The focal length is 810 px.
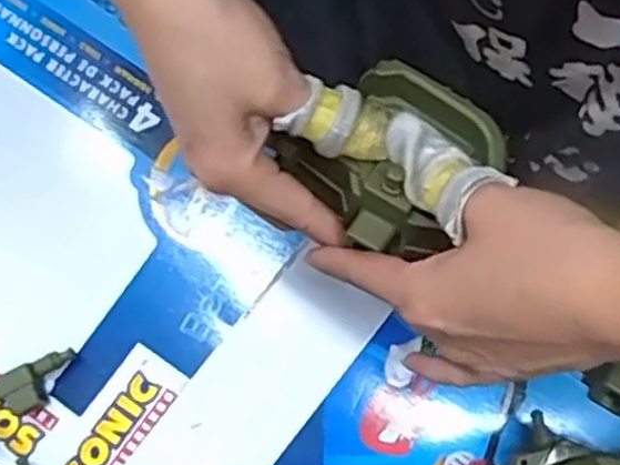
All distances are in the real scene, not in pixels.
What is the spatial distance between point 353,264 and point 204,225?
0.681 ft

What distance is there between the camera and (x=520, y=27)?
0.251 meters

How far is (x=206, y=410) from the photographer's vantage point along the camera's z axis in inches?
18.46

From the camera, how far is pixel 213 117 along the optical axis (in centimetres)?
29.3

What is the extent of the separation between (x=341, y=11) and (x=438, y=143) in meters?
0.072

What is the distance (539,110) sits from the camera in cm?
29.0

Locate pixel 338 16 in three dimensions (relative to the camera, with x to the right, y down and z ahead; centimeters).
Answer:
(1.2, -8.8, 33.6)

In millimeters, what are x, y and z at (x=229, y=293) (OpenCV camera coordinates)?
(-48, 37, 493)

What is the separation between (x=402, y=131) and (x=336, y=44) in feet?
0.225

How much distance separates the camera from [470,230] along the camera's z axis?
27.0 cm

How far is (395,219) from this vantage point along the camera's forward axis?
1.047ft

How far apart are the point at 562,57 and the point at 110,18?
14.46 inches

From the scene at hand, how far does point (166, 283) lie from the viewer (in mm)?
499

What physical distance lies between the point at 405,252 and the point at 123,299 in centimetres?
23.3

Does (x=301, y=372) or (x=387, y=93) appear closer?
(x=387, y=93)

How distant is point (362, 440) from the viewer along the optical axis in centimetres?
45.9

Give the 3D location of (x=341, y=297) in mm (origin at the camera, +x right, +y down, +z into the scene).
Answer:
(19, 39, 478)

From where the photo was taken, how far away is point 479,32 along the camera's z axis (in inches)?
10.72

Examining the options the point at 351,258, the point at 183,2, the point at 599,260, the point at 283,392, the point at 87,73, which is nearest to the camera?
the point at 599,260

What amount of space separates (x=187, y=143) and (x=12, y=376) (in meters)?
0.237

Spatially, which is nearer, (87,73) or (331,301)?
(331,301)

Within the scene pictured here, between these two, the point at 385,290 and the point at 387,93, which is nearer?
the point at 385,290

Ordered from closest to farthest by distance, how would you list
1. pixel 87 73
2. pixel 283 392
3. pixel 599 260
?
pixel 599 260, pixel 283 392, pixel 87 73
